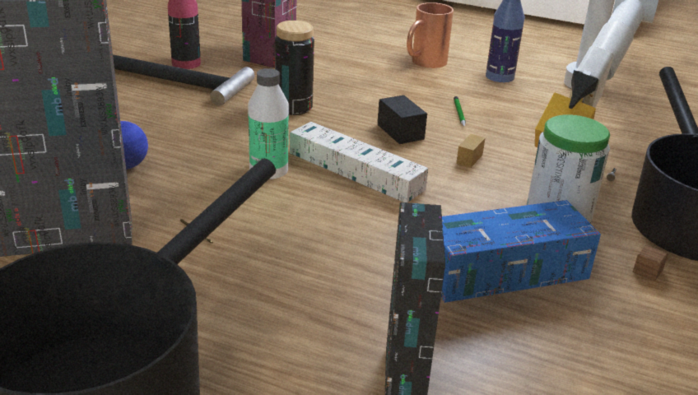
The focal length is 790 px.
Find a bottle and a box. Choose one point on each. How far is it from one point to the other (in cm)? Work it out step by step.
Bottle: pixel (268, 123), depth: about 105.1 cm
Box: pixel (359, 161), depth: about 108.1 cm
Offset across the image: about 13.1 cm
Depth offset = 108.1 - 105.1 = 3.0 cm
Distance = sqrt(offset across the image^2 + depth offset^2) = sqrt(13.1^2 + 3.0^2) = 13.4 cm
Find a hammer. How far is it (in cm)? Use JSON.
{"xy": [189, 77], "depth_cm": 133.6}
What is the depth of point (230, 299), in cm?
87.2
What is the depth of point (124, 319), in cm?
79.9
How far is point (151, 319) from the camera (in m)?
0.790
